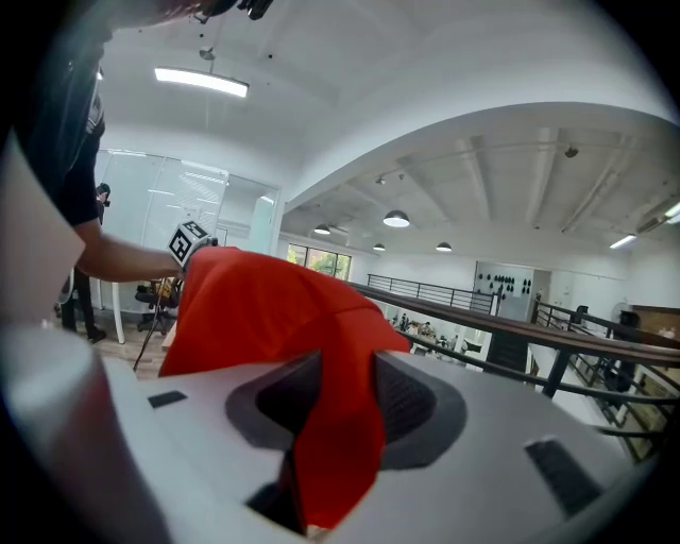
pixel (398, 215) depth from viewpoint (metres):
2.9
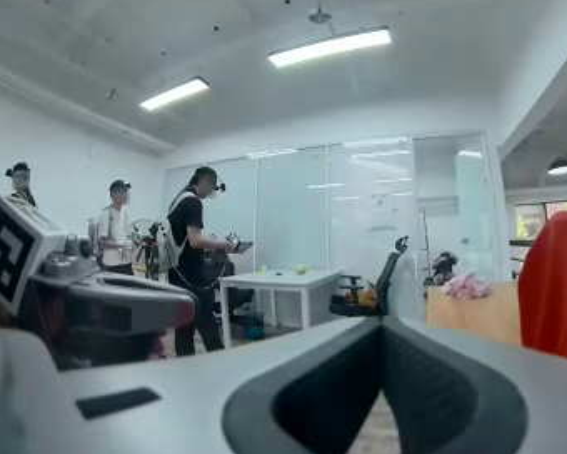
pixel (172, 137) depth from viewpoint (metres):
5.2
